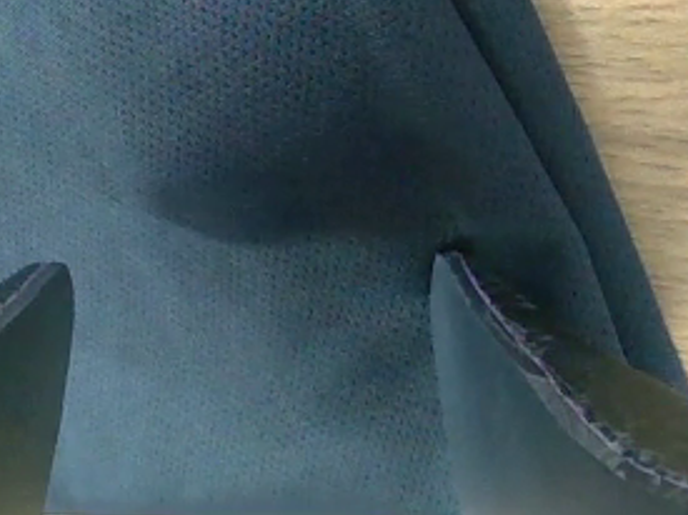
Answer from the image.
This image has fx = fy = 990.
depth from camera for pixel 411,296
6 in
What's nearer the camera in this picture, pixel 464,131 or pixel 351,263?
pixel 464,131
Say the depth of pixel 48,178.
6 in
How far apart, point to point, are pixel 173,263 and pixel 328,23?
2 in
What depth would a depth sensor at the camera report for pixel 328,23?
5 in
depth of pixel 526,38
5 in
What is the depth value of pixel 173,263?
7 in
